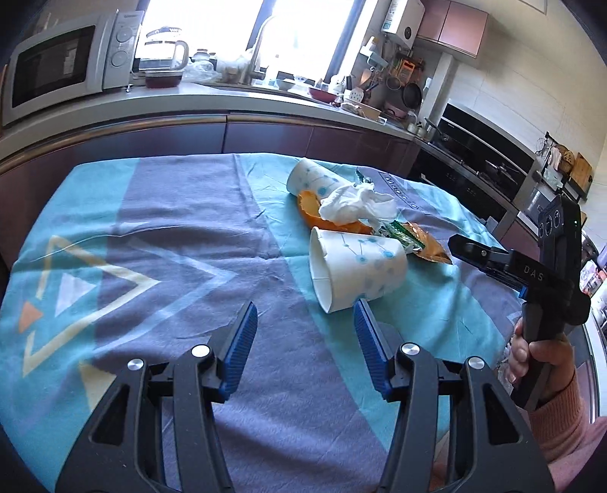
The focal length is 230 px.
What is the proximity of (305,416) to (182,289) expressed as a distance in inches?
5.01

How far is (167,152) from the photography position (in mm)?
458

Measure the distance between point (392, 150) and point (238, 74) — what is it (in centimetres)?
100.4

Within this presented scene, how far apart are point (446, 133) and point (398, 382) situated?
2.12m

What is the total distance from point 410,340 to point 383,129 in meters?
1.17

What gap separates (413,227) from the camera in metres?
0.31

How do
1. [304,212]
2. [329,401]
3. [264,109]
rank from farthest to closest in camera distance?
[264,109]
[304,212]
[329,401]

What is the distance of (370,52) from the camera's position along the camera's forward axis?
1.18 meters

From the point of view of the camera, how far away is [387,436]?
0.12m

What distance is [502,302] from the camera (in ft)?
0.94

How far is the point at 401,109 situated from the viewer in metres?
1.67

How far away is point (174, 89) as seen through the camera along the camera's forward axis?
0.46 metres

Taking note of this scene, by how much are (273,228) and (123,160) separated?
276 mm

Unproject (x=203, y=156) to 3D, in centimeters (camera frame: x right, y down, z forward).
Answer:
(-16.5, -14.5, 33.3)

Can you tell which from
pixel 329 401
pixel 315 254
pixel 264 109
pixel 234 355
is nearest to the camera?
pixel 234 355

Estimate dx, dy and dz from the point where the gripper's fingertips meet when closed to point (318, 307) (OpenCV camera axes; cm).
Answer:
(1.1, 1.7, 6.0)

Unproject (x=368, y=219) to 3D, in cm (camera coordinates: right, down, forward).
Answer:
(7.1, -2.9, 25.4)

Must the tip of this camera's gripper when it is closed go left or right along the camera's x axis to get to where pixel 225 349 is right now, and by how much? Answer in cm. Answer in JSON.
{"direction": "left", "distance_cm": 3.0}

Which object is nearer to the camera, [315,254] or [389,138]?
[315,254]

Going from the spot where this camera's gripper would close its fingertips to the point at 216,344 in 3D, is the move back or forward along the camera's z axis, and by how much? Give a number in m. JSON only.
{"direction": "back", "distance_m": 0.050}

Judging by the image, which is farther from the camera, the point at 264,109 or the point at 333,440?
the point at 264,109

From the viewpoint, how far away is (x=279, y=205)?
29.3 cm

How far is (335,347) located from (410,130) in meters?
1.99

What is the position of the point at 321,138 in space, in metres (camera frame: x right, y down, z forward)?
(0.062, -0.405, 0.816)

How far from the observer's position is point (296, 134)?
28.35 inches

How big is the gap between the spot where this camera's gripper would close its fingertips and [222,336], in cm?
5.6

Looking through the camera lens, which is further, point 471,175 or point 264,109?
point 471,175
